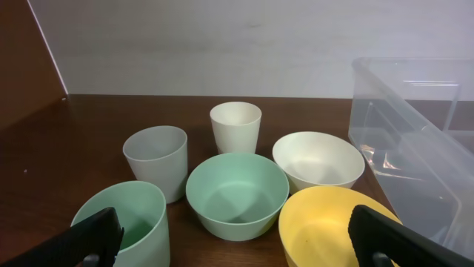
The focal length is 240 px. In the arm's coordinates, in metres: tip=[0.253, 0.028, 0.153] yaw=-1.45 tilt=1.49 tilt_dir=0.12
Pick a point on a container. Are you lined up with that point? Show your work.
Container: pixel (412, 126)
Going straight down, the gripper lands: below the image
Offset right in the image ~ 0.169 m
Offset up in the image ~ 0.139 m
Image right, in the arm's axes = (cos(yaw), sin(yaw)) = (cos(-1.45), sin(-1.45)) = (0.121, -0.993)
Image up, in the arm's axes = (-sin(yaw), cos(yaw)) = (0.993, 0.121)
Move = offset right * image right + offset up * image up = 0.169 * (0.121, -0.993) + 0.139 * (0.993, 0.121) = (0.158, -0.151) m
New position = tip + move = (0.253, 0.028) + (0.158, -0.151) = (0.411, -0.123) m
Length of the move = sqrt(0.158**2 + (-0.151)**2) = 0.219 m
Lined up (within 0.02 m)? 0.219 >= 0.02, so no
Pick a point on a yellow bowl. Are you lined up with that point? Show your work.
Yellow bowl: pixel (316, 211)
Going straight down, the gripper lands: below the image
Offset right in the image ~ 0.089 m
Offset up in the image ~ 0.128 m
Image right, in the arm's axes = (cos(yaw), sin(yaw)) = (cos(-1.45), sin(-1.45)) = (0.121, -0.993)
Image up, in the arm's axes = (-sin(yaw), cos(yaw)) = (0.993, 0.121)
Move = offset right * image right + offset up * image up = 0.089 * (0.121, -0.993) + 0.128 * (0.993, 0.121) = (0.138, -0.073) m
New position = tip + move = (0.253, 0.028) + (0.138, -0.073) = (0.391, -0.045) m
Length of the move = sqrt(0.138**2 + (-0.073)**2) = 0.156 m
Lined up (within 0.02 m)? 0.156 >= 0.02, so no
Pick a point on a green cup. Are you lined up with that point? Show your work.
Green cup: pixel (238, 188)
Going straight down, the gripper lands: below the image
Offset right in the image ~ -0.002 m
Offset up in the image ~ 0.181 m
Image right, in the arm's axes = (cos(yaw), sin(yaw)) = (cos(-1.45), sin(-1.45)) = (0.121, -0.993)
Image up, in the arm's axes = (-sin(yaw), cos(yaw)) = (0.993, 0.121)
Move = offset right * image right + offset up * image up = -0.002 * (0.121, -0.993) + 0.181 * (0.993, 0.121) = (0.179, 0.024) m
New position = tip + move = (0.253, 0.028) + (0.179, 0.024) = (0.432, 0.052) m
Length of the move = sqrt(0.179**2 + 0.024**2) = 0.181 m
Lined up (within 0.02 m)? 0.181 >= 0.02, so no
